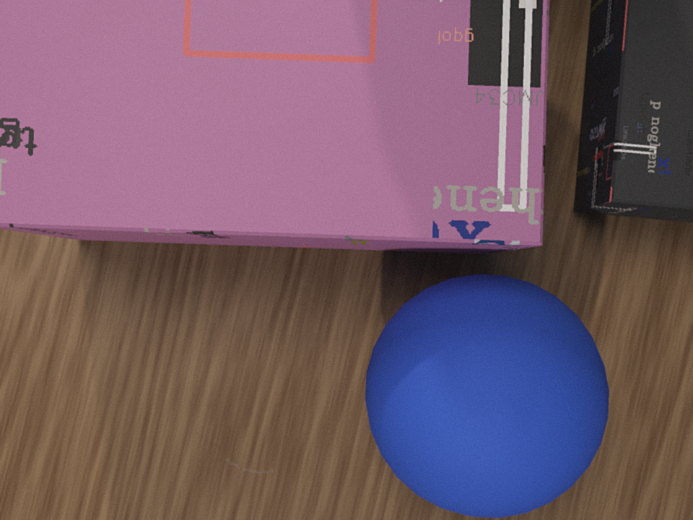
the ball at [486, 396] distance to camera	8.4 inches
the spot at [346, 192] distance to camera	8.0 inches
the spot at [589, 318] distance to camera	11.0 inches
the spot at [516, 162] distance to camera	8.0 inches
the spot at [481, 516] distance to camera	9.1 inches
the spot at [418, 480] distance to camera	8.9 inches
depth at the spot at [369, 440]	10.9 inches
